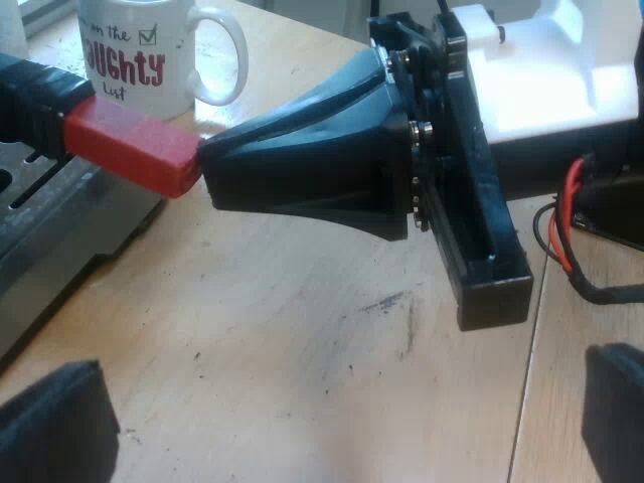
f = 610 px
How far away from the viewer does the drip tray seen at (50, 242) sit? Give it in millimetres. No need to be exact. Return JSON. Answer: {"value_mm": 308}
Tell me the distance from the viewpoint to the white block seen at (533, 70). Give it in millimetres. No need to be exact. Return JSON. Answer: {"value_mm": 195}
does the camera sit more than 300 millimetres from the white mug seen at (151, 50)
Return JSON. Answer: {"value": true}
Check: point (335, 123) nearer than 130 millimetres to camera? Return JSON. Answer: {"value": false}
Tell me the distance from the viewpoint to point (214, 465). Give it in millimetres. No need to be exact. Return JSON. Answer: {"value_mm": 294}
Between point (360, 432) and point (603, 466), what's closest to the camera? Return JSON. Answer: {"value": "point (603, 466)"}
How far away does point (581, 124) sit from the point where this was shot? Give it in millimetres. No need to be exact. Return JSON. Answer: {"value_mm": 194}
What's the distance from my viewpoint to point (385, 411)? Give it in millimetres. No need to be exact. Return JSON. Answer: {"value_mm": 329}
